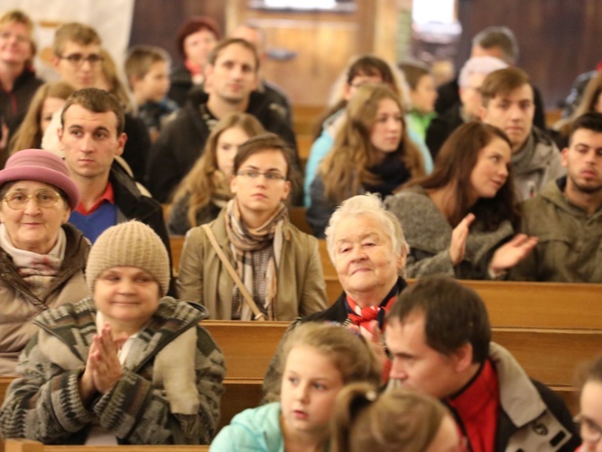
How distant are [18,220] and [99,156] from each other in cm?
146

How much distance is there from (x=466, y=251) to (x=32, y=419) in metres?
3.79

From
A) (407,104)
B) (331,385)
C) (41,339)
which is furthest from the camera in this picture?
(407,104)

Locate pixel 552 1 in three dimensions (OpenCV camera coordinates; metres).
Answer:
(2.73, -2.43, 24.70)

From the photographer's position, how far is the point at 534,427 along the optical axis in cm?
581

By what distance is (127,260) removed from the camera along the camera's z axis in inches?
265

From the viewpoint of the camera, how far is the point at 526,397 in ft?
19.0

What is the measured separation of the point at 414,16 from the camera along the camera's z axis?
23.9m

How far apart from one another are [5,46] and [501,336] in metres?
7.18

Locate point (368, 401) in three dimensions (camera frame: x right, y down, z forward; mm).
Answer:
(149, 387, 5026)

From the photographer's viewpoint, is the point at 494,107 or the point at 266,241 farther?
the point at 494,107

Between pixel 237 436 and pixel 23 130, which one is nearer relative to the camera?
pixel 237 436

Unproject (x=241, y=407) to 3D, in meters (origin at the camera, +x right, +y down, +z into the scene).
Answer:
(-0.19, 0.58, 7.32)

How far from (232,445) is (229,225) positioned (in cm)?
357

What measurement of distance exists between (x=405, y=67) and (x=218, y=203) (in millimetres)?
6812

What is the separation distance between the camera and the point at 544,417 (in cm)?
584

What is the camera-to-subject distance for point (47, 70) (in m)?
17.4

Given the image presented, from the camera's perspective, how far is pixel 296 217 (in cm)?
1192

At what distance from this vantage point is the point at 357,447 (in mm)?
4901

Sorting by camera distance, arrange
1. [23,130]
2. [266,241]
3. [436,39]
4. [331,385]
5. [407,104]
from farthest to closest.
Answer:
1. [436,39]
2. [407,104]
3. [23,130]
4. [266,241]
5. [331,385]

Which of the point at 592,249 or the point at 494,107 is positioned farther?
the point at 494,107

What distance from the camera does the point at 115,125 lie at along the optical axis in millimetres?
9257

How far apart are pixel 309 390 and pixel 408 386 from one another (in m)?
0.27
